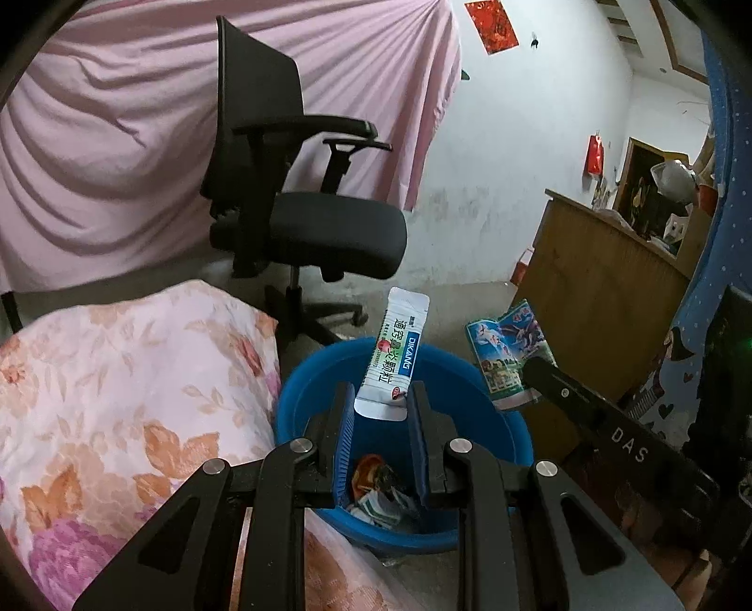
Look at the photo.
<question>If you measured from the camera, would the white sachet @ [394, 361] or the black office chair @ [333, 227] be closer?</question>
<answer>the white sachet</answer>
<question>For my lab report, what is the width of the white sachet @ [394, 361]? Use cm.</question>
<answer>2.0 centimeters</answer>
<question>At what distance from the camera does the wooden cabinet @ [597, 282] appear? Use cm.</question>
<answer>49.3 centimeters</answer>
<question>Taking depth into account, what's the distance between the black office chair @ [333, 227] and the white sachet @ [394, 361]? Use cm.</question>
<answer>46.3 centimeters</answer>
